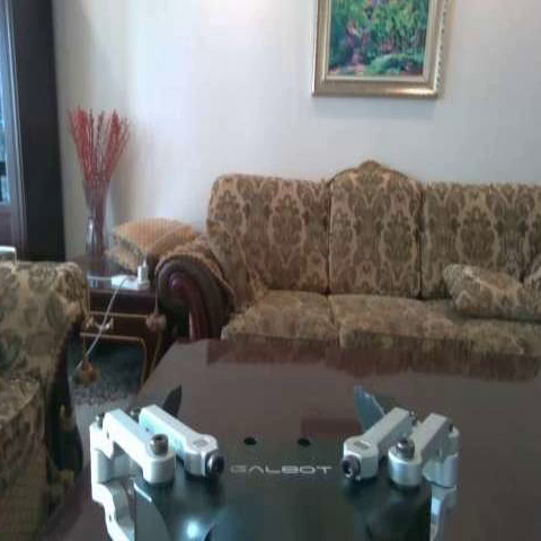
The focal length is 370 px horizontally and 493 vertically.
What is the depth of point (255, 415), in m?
0.86
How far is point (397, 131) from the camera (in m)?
2.42
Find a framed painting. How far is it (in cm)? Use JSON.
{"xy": [379, 47], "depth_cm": 235.6}
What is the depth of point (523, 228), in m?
2.08
